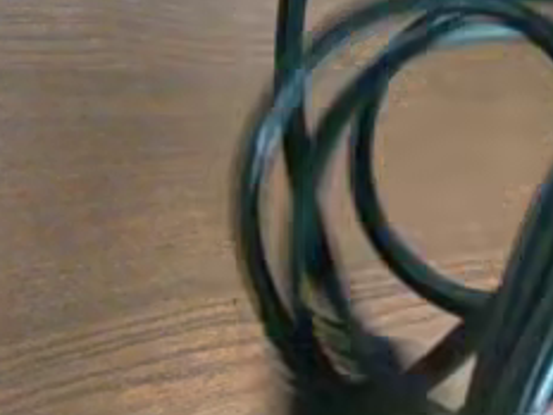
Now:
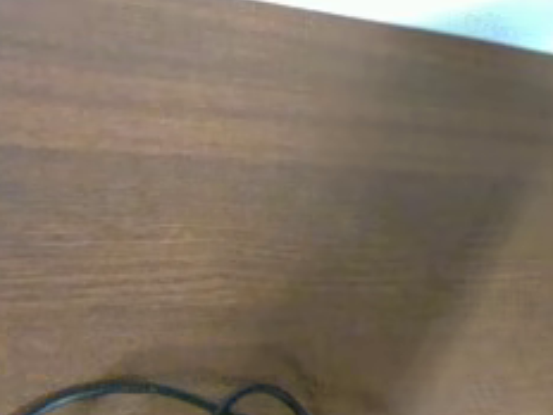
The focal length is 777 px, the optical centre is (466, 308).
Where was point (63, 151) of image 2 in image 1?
out of view
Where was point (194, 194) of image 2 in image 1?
out of view
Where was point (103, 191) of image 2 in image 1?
out of view
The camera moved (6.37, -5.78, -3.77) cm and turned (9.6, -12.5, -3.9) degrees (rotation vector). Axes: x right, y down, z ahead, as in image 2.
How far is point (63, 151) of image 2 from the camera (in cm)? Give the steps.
Same point in image 1: out of view, so can't triangulate
Depth ≈ 45.9 cm
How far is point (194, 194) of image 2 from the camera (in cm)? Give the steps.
Same point in image 1: out of view, so can't triangulate
Depth ≈ 49.2 cm
